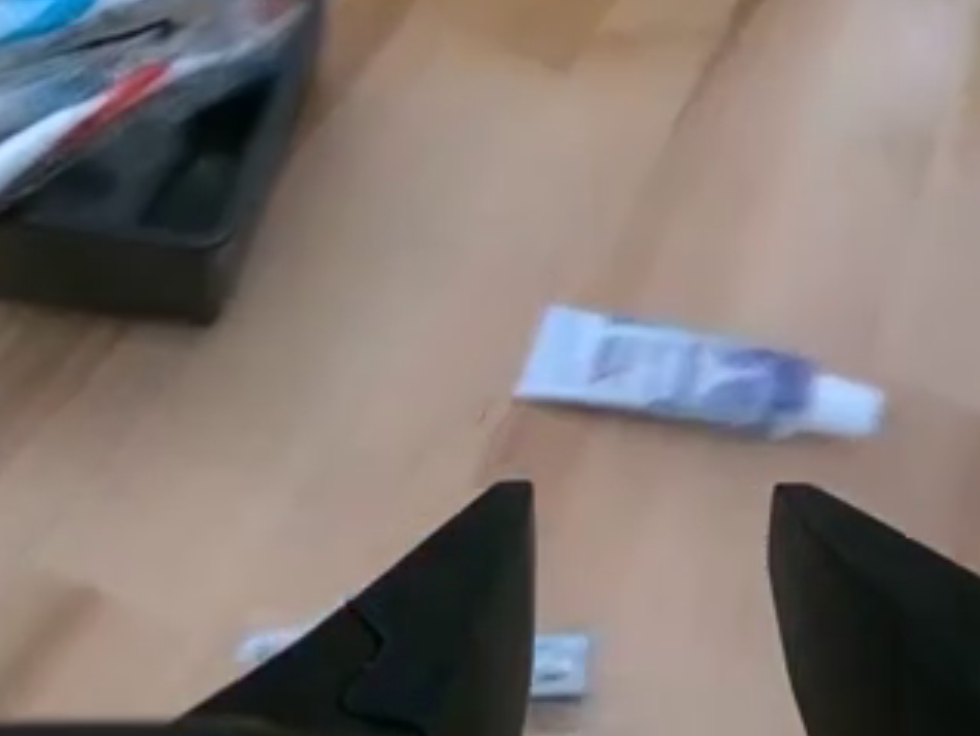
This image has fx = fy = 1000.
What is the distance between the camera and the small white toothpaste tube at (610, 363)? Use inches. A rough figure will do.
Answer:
The camera sees the small white toothpaste tube at (610, 363) at a depth of 11 in.
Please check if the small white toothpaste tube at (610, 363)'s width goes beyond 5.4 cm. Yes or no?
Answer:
No.
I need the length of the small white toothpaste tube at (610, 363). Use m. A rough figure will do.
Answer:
The maximum extent of the small white toothpaste tube at (610, 363) is roughly 0.10 m.
